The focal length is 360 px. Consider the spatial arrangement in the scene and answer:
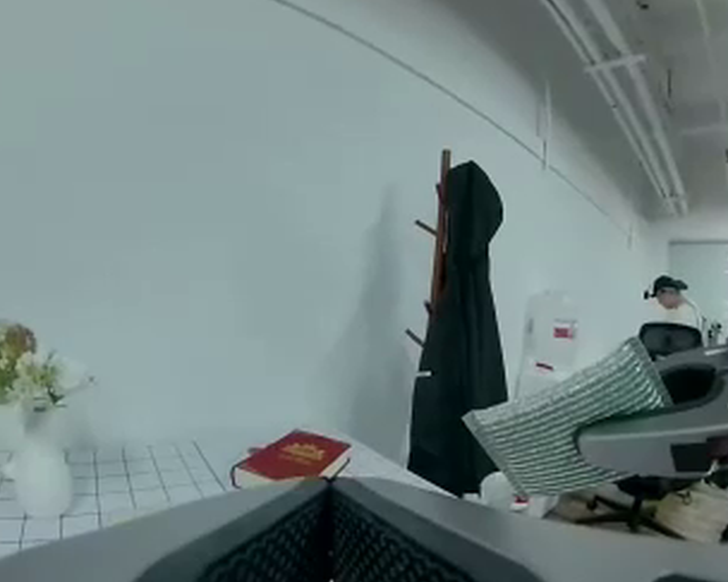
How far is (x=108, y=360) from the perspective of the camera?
2.425 feet

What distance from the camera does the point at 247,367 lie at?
38.44 inches

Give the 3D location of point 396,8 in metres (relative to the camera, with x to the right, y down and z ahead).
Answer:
(0.155, -1.186, 1.306)

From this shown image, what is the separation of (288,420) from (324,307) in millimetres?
370

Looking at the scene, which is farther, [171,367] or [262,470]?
[171,367]

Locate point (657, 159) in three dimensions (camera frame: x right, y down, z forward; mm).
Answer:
(2850, -1275, 2924)

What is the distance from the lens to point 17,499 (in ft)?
1.366

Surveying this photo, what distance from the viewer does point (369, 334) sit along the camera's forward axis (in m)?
1.255

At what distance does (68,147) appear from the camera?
2.148 ft

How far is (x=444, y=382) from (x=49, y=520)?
100.1 cm

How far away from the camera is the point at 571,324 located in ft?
6.025

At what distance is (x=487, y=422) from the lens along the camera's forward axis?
23.0 cm

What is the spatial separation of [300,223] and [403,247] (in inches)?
17.30

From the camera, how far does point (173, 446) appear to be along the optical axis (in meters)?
0.797

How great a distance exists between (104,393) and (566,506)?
235.8 cm

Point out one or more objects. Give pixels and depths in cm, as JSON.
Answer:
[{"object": "green ribbed plate", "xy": [571, 417], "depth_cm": 19.9}]

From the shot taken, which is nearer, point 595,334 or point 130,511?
point 130,511

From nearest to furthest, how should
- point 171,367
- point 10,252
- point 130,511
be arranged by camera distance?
point 130,511 < point 10,252 < point 171,367
